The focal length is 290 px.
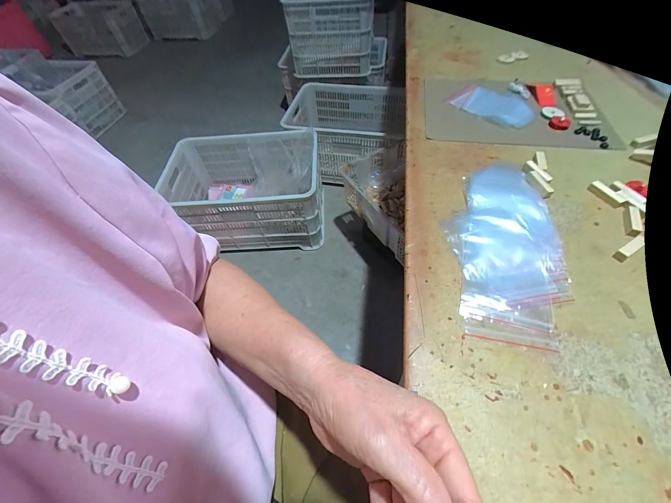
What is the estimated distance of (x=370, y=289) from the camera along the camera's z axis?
1.170 metres

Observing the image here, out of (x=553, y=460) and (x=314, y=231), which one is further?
(x=314, y=231)

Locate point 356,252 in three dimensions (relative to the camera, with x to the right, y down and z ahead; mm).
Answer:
(95, 4, 1273)

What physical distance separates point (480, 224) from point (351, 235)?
101.3 cm

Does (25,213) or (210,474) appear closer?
(25,213)

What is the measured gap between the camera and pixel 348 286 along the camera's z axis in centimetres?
118.4

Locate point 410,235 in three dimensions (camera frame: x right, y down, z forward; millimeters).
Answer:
(91, -19, 346)

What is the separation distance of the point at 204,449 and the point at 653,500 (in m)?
0.321

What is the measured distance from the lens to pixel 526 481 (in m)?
0.208

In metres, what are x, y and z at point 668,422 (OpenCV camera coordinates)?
(0.259, 0.133, 0.224)

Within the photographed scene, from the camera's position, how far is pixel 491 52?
26.97 inches

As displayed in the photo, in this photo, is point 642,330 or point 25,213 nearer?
point 25,213

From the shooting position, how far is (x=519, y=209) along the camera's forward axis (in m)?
0.354

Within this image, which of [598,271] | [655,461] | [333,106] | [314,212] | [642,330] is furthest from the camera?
[333,106]

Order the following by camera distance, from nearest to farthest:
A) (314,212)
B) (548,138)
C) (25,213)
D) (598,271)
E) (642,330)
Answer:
(25,213) → (642,330) → (598,271) → (548,138) → (314,212)

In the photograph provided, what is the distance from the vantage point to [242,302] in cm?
28.4

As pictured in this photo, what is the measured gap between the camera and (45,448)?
0.415ft

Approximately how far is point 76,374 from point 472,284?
0.321 m

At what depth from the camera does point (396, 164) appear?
3.772 feet

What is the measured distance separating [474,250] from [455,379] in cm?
14.5

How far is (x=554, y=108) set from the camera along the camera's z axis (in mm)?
484

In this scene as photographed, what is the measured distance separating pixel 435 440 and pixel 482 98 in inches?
22.38

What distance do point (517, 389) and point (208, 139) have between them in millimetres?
1432
